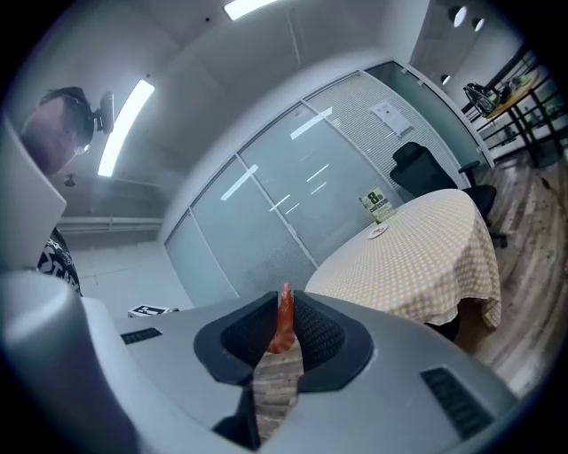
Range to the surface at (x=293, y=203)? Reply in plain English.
From where the picture was taken, the surface at (x=293, y=203) is about 140.3 cm away.
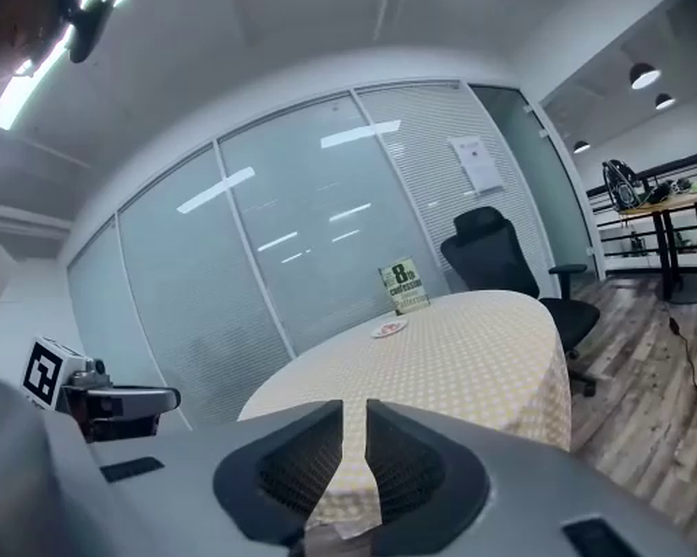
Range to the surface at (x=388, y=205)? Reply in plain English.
From where the picture was taken, the surface at (x=388, y=205) is about 132.4 cm away.
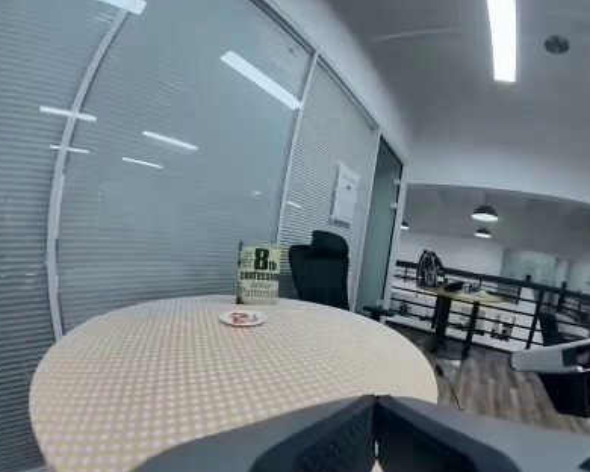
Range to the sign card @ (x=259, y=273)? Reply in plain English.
From where the picture was taken, the sign card @ (x=259, y=273) is about 96.6 cm away.
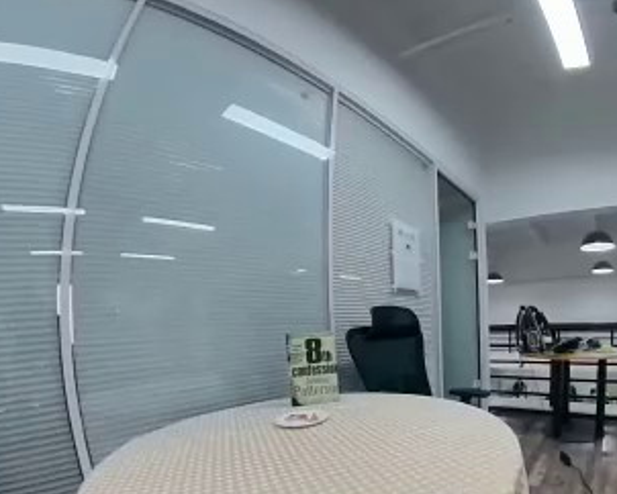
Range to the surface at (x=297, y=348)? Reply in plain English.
From where the picture was taken, the surface at (x=297, y=348) is about 106.5 cm away.
